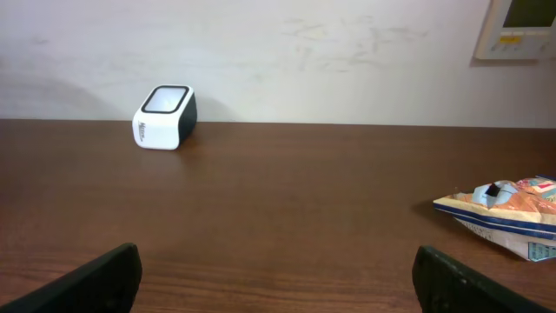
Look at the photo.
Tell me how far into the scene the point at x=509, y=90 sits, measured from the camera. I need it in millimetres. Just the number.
597
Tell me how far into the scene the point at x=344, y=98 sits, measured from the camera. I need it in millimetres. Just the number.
619
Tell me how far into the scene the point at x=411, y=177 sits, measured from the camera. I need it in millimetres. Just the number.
439
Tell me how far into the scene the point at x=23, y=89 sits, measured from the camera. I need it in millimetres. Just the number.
642
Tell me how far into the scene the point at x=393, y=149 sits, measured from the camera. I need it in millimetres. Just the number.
521
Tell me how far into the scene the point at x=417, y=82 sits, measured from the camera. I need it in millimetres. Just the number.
596
